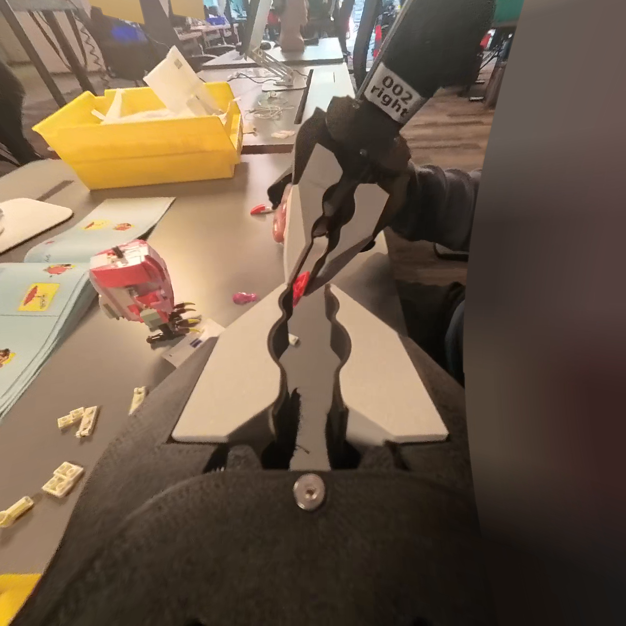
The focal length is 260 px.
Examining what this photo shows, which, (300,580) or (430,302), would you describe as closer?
(300,580)

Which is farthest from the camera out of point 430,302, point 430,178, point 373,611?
point 430,302

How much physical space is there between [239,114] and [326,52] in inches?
56.60

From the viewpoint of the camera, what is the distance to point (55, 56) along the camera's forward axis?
380.3 centimetres

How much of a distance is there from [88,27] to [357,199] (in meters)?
4.338

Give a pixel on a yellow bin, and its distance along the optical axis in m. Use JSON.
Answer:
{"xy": [145, 142], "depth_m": 0.429}

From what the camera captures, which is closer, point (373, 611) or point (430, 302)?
point (373, 611)

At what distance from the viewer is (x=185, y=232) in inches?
14.84

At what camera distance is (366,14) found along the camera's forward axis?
5.039 ft

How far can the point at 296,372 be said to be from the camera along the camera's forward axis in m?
0.225

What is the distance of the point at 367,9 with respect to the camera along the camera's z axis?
151.2cm

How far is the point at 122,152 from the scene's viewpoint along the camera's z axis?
1.436 feet

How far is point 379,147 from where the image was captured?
0.198 m

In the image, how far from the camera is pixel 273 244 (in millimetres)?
352

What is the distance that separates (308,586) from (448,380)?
2.39 inches

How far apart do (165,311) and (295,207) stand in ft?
0.483

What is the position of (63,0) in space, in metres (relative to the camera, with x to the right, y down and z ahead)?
(-1.690, -2.113, 1.778)

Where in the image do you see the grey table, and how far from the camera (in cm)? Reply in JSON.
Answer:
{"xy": [203, 237], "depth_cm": 36.8}

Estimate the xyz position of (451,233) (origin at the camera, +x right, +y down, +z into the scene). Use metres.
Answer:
(0.162, -0.093, 0.309)
